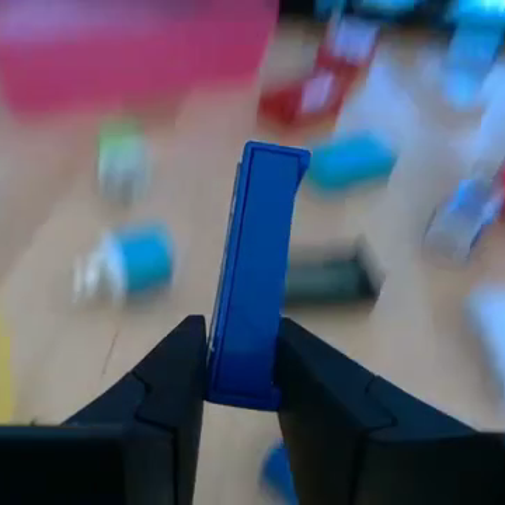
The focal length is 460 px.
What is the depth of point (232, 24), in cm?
38.7
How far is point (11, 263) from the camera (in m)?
0.26
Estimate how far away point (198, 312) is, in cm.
24.7
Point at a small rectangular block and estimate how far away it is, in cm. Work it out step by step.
Location: (253, 274)
Edge pixels: (240, 407), (272, 144)
Span in the image = sqrt((272 - 240)**2 + (407 - 144)**2) = 265 px
Actual span ~ 5.9 cm
Distance = focal length * actual span / span in the image = 460 * 5.9 / 265 = 10.2 cm
